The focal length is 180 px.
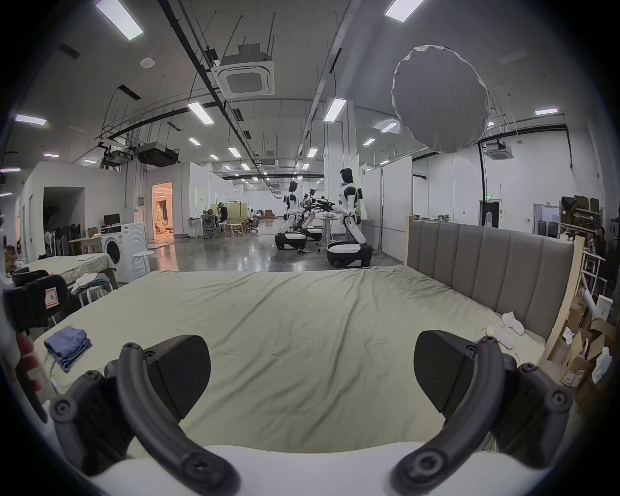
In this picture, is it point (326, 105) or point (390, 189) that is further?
point (326, 105)

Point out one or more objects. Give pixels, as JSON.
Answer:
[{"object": "blue garment", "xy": [69, 346]}, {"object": "headboard", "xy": [486, 265]}]

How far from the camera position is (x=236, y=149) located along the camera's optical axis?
22.682 feet

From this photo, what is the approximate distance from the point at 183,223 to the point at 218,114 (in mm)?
4621

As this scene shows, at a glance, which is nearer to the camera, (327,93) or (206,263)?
(206,263)

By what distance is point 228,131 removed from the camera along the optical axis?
6.94 m

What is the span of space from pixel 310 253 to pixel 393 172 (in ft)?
7.60

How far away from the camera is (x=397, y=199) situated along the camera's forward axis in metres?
2.87

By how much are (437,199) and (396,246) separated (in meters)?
9.18

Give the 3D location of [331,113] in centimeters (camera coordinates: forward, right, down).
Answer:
(389.6, 56.4, -344.6)

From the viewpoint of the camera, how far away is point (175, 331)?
0.47 meters

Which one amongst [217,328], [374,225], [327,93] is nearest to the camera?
[217,328]

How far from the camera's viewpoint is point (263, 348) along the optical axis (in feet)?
1.52

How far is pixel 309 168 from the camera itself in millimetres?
8554

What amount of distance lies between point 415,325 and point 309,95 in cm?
748.5

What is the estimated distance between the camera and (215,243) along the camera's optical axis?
5.21 meters

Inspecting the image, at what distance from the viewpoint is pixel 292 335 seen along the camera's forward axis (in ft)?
1.75

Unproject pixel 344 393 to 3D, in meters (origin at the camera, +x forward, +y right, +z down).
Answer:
(0.313, 0.076, 0.315)
